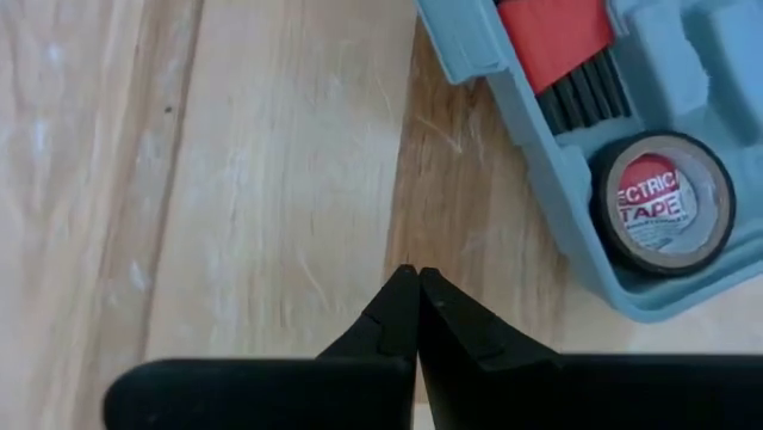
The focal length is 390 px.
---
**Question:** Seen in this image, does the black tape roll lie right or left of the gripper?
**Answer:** right

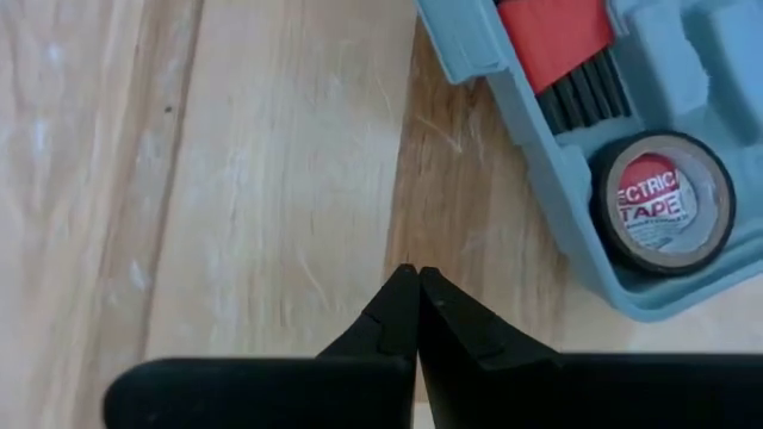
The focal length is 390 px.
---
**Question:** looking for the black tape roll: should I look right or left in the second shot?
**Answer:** right

